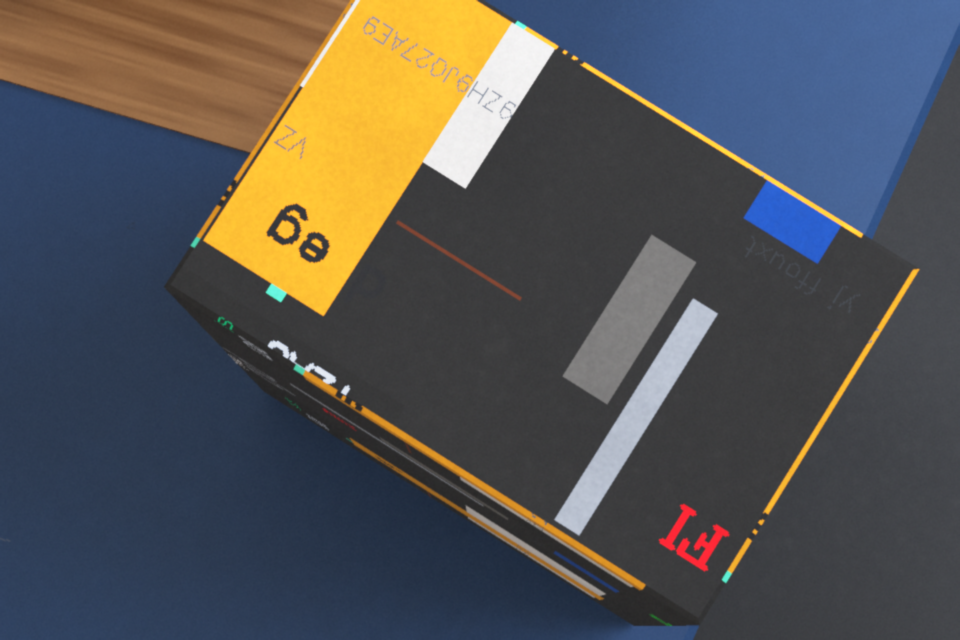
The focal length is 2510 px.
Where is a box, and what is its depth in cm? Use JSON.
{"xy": [538, 299], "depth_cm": 36.9}
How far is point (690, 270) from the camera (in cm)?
36.9
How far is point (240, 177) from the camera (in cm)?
37.1
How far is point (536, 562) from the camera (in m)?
0.520
